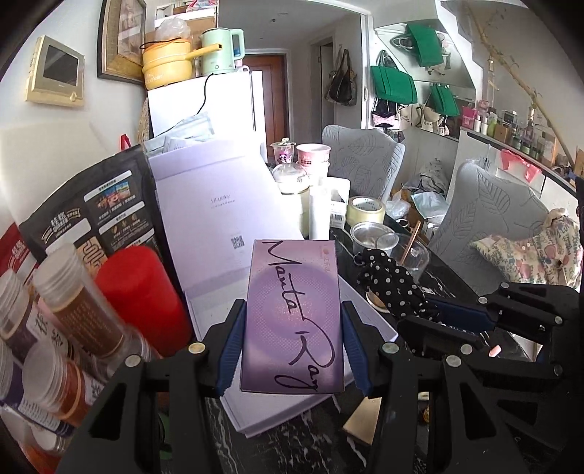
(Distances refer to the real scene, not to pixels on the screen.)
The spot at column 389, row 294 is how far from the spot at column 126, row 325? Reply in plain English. About 25.3 cm apart.
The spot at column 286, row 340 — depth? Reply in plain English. I'd say 10.2 cm.
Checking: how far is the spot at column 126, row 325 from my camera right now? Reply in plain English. I'd say 18.5 cm.
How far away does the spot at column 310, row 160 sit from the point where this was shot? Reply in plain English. Close to 51.2 cm.
